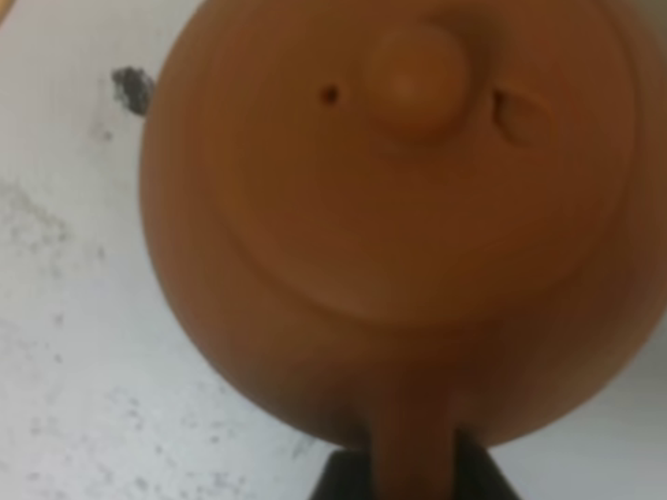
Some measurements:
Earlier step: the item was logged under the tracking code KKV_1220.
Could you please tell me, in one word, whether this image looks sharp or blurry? Blurry
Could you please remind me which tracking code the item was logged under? The item was logged under the tracking code KKV_1220.
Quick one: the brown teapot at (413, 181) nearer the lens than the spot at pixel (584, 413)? Yes.
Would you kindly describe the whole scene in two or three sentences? A rounded brown teapot with a knobbed lid fills most of the view, seen from above. It rests on a pale surface with scattered dark marks and specks. Dark shapes, probably part of the gripper, can be seen at the bottom edge.
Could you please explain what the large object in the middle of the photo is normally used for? It is normally used for brewing and pouring tea.
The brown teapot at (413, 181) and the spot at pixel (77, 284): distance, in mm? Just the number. 91
